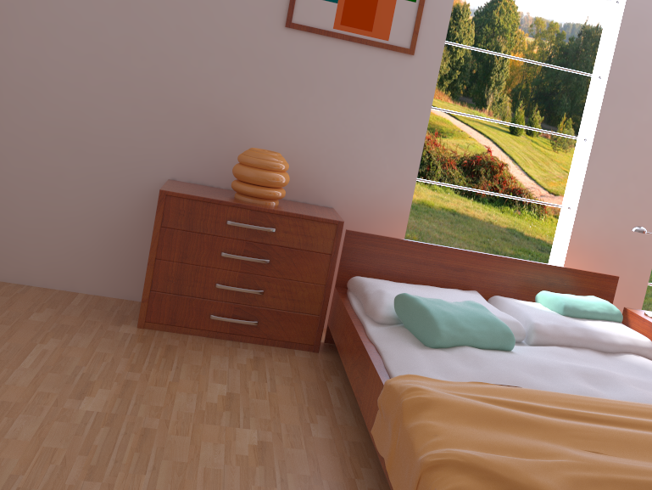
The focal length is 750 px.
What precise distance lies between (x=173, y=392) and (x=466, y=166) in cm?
380

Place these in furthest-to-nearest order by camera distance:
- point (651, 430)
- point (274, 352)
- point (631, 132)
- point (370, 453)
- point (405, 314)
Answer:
1. point (631, 132)
2. point (274, 352)
3. point (405, 314)
4. point (370, 453)
5. point (651, 430)

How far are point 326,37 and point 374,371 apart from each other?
1.79m

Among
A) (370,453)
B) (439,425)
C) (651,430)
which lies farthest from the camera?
(370,453)

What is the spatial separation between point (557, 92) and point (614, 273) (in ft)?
7.58

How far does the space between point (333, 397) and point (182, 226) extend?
0.99 metres

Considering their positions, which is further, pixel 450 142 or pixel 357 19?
pixel 450 142

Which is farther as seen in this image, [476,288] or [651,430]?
[476,288]

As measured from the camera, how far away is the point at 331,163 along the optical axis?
3732mm

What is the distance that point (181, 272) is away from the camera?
3343 millimetres

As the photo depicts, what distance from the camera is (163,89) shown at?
358 cm

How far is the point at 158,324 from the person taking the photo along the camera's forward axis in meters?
3.38

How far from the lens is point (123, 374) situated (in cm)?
283

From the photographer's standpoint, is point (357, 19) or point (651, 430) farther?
point (357, 19)

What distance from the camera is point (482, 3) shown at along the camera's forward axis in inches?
225

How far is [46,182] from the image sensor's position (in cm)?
360

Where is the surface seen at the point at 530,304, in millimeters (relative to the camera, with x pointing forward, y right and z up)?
(3505, 962, -280)

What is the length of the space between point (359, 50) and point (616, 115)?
1406 millimetres

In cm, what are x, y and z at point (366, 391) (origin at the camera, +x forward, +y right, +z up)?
(260, 14, -50)

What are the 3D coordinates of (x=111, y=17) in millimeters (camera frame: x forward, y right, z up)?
(3488, -986, 1047)

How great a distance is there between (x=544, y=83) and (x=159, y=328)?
386 centimetres

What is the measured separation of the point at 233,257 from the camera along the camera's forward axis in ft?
10.9

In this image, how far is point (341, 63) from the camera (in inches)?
143
